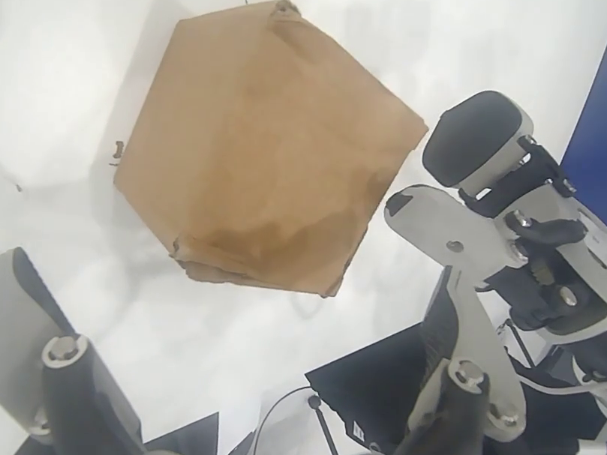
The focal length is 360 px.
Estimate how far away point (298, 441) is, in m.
1.90
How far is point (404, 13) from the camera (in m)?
0.21
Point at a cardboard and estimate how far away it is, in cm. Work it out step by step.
Location: (263, 153)
Edge pixels: (190, 276), (325, 34)
Size in pixels = sqrt((325 - 190)^2 + (276 - 34)^2) = 277 px
True size: about 8.5 cm
Depth = focal length * true size / size in pixels = 360 * 8.5 / 277 = 11.0 cm
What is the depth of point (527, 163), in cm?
18.9
